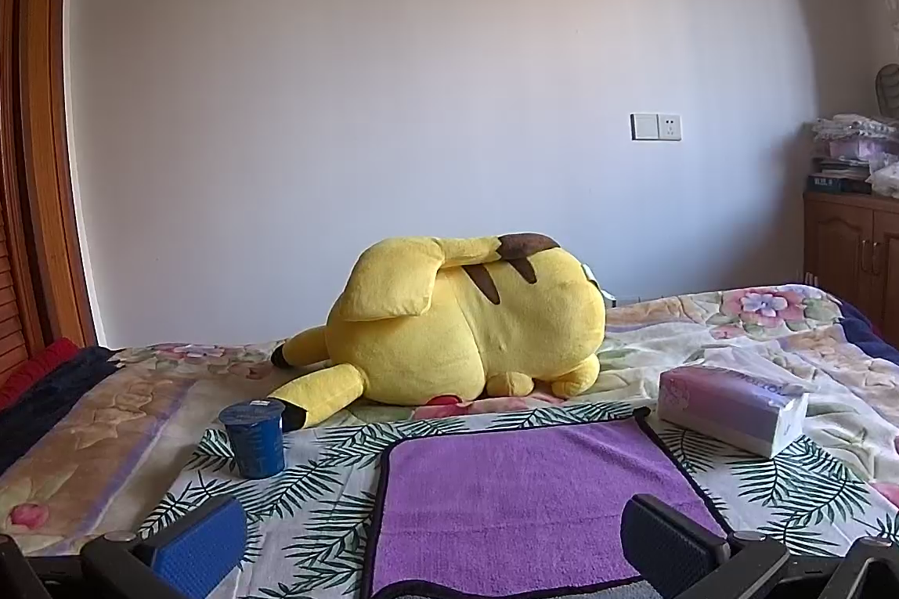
Question: If you counted objects on each side of the photo's vertical midline, which side's count, right or left, would leave out the tissue pack near (734,410)?
Answer: Left

Question: To slide the tissue pack near (734,410) to the horizontal centre of the photo, which way should it move, left or right?
Answer: Left

Question: Suppose a pointer is wrongly resting on the blue cup near (254,441) instead of the yellow plush toy near (456,324). To fix it, should it slide left or right in the picture?
Answer: Right

Question: Which side border of the image, left or right, has less space between it and the palm-leaf cloth near (307,510)?
Answer: Left

